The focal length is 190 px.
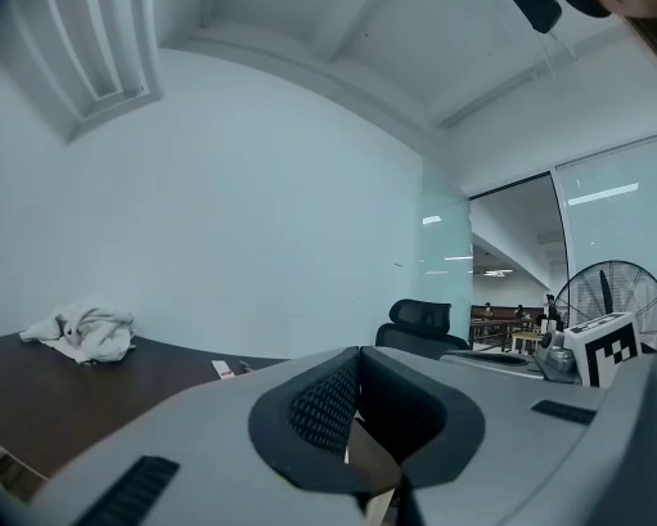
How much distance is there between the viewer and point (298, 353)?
1.093 m

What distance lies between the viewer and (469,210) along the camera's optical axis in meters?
1.888

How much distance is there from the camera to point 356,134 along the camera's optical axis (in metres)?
1.393

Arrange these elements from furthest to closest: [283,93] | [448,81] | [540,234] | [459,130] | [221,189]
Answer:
[540,234] > [459,130] > [448,81] > [283,93] > [221,189]

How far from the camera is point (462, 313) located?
1.683 metres

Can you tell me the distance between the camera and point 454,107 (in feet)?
5.857

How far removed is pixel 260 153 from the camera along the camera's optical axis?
109.4 centimetres

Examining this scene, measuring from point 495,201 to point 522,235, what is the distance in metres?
1.466

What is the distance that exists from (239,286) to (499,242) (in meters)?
3.788

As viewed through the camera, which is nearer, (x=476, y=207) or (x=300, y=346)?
(x=300, y=346)

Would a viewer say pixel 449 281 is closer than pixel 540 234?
Yes

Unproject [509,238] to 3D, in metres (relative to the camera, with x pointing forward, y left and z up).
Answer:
(2.728, -3.428, 0.446)

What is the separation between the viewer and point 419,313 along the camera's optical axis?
99.4cm

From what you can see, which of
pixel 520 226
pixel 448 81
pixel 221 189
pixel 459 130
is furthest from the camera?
pixel 520 226

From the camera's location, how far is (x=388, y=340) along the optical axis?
1.110 meters

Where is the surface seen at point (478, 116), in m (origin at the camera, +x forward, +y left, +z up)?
(1.845, -2.089, 2.140)

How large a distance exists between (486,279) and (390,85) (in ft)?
15.217

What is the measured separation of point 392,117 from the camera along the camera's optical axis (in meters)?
1.943

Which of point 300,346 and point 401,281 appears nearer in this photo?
point 300,346

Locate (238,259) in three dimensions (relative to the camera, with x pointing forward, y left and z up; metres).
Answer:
(1.016, 0.481, 0.018)

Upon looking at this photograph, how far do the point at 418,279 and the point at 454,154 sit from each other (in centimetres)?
208.6

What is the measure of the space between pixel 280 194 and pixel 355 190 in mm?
533

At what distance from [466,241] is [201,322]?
2.401 m
